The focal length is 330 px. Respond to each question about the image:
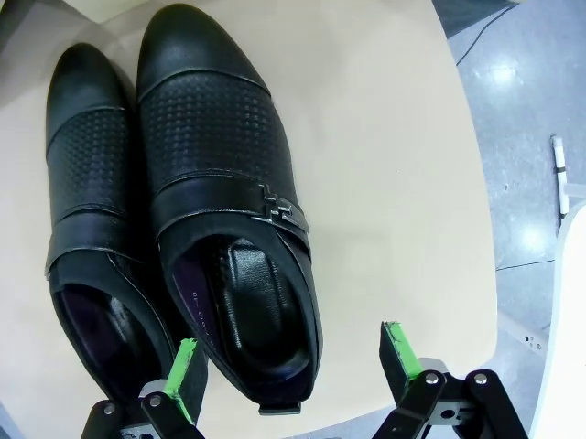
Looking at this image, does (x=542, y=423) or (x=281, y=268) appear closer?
(x=281, y=268)

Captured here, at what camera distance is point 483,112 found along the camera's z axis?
1.134 metres

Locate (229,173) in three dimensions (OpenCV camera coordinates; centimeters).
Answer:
(-3.2, -2.8, 16.8)

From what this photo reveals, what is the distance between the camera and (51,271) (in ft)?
0.485

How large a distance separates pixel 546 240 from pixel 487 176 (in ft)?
1.612

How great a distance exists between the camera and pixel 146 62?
18.3 cm

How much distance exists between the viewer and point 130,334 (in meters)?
0.201

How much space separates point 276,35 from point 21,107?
23.2 cm

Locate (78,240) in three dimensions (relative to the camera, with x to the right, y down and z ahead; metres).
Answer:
(-0.110, 0.007, 0.147)

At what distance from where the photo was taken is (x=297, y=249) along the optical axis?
17.7cm

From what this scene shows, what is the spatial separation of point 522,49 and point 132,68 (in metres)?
1.612

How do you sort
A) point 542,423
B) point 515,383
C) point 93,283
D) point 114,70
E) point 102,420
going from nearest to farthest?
point 102,420 → point 93,283 → point 114,70 → point 542,423 → point 515,383

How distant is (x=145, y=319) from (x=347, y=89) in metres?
0.205

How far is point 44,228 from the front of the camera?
0.234 meters

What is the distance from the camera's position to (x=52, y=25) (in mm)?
199

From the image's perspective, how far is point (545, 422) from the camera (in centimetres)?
33.4

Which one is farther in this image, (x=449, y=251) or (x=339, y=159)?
(x=449, y=251)
